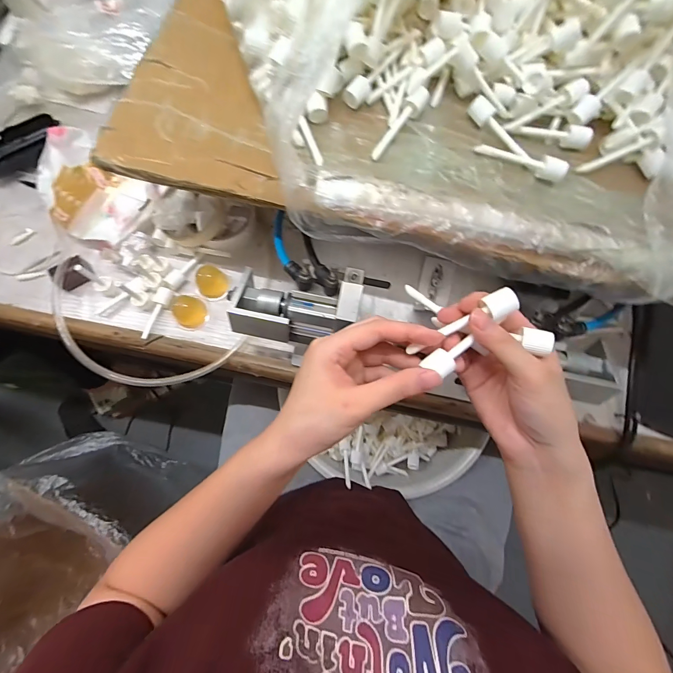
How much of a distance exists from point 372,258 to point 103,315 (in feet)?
1.094

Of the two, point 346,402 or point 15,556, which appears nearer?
point 346,402

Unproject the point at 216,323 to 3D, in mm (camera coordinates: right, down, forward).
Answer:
(-149, -17, 432)

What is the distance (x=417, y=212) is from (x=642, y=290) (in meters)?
0.194

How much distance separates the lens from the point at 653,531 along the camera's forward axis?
3.694 feet

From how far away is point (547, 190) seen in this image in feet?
1.071

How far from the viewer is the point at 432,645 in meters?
0.218

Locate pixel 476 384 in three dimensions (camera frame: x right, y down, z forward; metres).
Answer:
(0.113, 0.038, 0.282)

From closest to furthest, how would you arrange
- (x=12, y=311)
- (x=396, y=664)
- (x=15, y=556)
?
(x=396, y=664)
(x=12, y=311)
(x=15, y=556)

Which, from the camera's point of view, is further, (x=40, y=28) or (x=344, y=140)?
(x=40, y=28)

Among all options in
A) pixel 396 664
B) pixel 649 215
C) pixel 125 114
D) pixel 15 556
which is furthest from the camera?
pixel 15 556

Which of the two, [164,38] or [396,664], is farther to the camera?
[164,38]

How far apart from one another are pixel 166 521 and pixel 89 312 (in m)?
0.285

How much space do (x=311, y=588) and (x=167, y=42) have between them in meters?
0.499

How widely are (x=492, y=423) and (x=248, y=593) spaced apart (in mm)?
205

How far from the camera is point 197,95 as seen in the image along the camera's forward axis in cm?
33.4

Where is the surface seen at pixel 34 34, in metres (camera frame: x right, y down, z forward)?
(-0.395, -0.396, 0.445)

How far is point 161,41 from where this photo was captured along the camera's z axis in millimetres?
345

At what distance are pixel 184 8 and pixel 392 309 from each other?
0.383 metres

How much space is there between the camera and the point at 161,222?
405 millimetres

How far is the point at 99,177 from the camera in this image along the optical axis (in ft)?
1.457

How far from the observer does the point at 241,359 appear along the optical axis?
0.411 meters

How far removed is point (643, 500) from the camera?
1134 millimetres
